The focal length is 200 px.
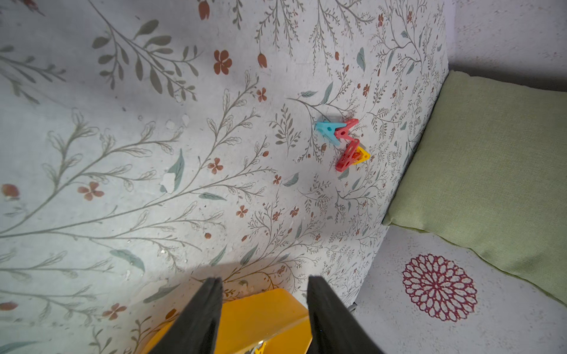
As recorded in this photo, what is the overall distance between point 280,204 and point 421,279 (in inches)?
26.19

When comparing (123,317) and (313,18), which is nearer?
(123,317)

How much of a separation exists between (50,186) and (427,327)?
2.974 ft

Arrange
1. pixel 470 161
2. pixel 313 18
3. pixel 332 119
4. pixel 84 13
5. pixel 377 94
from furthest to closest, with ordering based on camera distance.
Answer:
pixel 470 161
pixel 377 94
pixel 332 119
pixel 313 18
pixel 84 13

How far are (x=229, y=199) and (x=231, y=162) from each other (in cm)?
3.6

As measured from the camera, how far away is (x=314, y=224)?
0.328m

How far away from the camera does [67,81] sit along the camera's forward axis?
0.107 metres

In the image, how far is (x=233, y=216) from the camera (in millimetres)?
212

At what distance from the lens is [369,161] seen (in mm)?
388

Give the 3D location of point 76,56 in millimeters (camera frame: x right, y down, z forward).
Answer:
(-104, -60, 106)

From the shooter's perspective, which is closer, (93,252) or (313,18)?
(93,252)

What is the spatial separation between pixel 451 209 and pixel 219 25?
2.004 feet

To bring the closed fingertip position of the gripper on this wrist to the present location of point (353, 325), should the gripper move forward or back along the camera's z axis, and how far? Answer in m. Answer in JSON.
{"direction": "back", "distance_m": 0.033}

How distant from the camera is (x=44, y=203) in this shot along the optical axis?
0.382 ft

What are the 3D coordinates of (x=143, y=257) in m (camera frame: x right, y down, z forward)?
(-0.105, 0.064, 0.165)

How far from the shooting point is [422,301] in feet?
2.052

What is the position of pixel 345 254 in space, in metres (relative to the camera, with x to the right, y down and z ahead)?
(0.180, 0.176, 0.472)

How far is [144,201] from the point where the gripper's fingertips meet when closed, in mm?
115

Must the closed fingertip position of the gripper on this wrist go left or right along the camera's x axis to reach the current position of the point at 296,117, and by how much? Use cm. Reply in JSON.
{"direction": "right", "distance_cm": 3.0}

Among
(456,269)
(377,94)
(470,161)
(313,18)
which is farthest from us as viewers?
(456,269)

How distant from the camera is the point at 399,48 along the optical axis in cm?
32.0

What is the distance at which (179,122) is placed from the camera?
0.149 m

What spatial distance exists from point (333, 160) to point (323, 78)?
0.115 m

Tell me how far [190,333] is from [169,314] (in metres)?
0.180

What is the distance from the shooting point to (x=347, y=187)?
1.189 ft

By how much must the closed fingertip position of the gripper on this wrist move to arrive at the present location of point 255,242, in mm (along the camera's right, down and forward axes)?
(-18, 29, 154)
